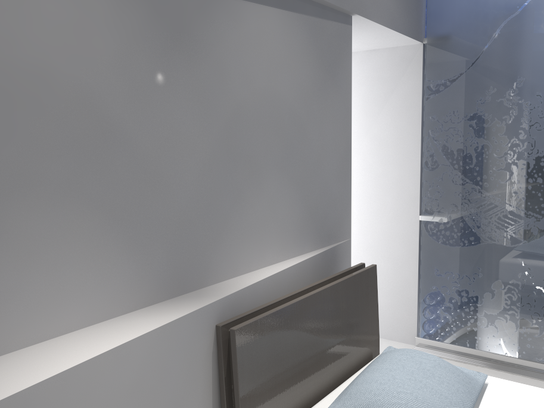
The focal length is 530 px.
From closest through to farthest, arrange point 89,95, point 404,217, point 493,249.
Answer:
point 89,95 < point 493,249 < point 404,217

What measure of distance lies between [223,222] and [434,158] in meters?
1.93

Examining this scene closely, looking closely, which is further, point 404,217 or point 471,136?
point 404,217

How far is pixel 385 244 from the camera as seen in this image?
144 inches

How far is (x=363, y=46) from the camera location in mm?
3443

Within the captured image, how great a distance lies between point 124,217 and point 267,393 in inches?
30.1

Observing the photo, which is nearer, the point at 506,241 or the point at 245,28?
the point at 245,28

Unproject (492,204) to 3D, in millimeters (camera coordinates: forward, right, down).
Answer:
(3182, 1330, 4)

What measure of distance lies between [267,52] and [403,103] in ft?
5.46

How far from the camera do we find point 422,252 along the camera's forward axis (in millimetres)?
3472

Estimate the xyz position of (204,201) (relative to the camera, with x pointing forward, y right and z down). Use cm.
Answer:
(181, -23, -1)

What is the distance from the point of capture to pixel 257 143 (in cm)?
203

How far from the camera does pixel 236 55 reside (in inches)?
75.0

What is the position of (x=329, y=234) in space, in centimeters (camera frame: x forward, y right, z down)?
(252, 27, 15)

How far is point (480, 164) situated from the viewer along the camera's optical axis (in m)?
3.20

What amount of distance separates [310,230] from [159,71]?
106 cm

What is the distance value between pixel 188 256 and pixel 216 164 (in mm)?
338

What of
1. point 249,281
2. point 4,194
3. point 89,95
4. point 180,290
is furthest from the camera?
point 249,281

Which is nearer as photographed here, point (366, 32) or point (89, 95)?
point (89, 95)

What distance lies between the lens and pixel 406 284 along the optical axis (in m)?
3.58

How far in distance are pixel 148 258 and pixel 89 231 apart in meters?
0.23

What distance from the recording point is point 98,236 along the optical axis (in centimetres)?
148

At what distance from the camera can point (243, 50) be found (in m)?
1.94
